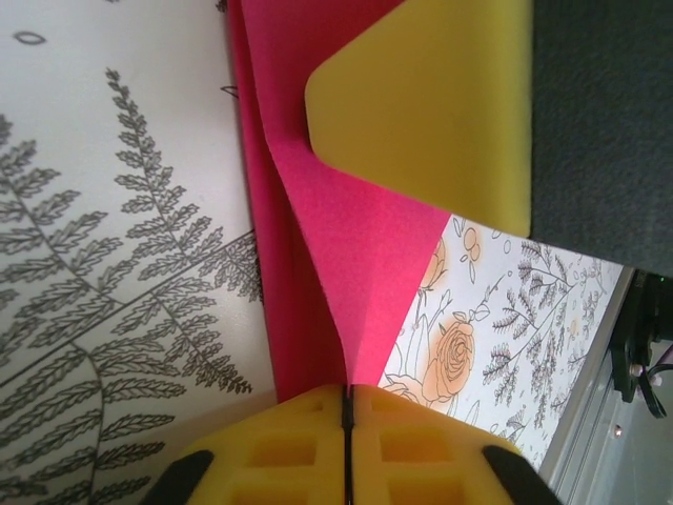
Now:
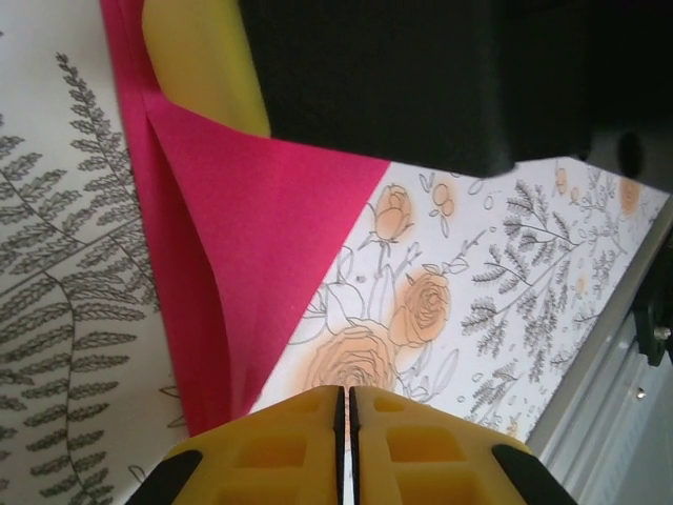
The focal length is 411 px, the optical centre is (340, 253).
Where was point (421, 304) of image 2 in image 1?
[450, 355]
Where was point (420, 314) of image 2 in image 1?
[449, 365]
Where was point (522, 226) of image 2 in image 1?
[532, 270]
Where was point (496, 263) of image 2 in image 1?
[512, 308]
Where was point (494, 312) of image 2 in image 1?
[509, 359]
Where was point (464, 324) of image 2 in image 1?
[485, 373]
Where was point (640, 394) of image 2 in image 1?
[618, 431]
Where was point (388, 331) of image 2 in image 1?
[422, 387]
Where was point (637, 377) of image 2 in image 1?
[614, 414]
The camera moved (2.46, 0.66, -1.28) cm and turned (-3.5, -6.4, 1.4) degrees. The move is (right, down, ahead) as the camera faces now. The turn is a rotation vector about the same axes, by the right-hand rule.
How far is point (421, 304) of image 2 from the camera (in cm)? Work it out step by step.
Same point in image 1: (450, 355)
Lens distortion: small
Corrected for the turn = (450, 355) rotated by (3.5, 6.4, -1.4) degrees = (501, 329)
Disparity in x = 501 - 421 = 80 px
Pixels from centre = 501 - 340 = 161 px
Depth = (focal length × move right - pixels from centre × move ahead) / disparity = (411 × 2.46 - 161 × (-1.28)) / 80 = (1011.06 - (-206.08)) / 80 = 1217.14 / 80 = 15.2 cm
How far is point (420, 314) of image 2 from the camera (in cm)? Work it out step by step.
Same point in image 1: (449, 365)
Lens distortion: small
Corrected for the turn = (449, 365) rotated by (3.5, 6.4, -1.4) degrees = (500, 339)
Disparity in x = 500 - 420 = 80 px
Pixels from centre = 500 - 340 = 160 px
Depth = (focal length × move right - pixels from centre × move ahead) / disparity = (411 × 2.46 - 160 × (-1.28)) / 80 = (1011.06 - (-204.8)) / 80 = 1215.86 / 80 = 15.2 cm
